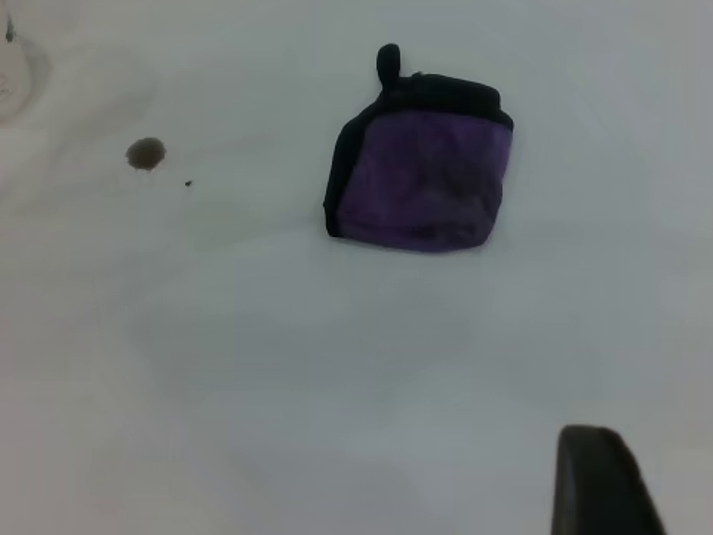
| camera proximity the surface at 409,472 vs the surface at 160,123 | The surface at 409,472. |
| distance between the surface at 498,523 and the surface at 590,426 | 0.072 m. |
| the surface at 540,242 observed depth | 0.536 m. |
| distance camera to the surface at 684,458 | 0.467 m. |
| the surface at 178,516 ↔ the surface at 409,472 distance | 0.121 m. |
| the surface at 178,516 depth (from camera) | 0.472 m. |
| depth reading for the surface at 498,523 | 0.457 m. |
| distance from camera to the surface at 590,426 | 0.479 m. |
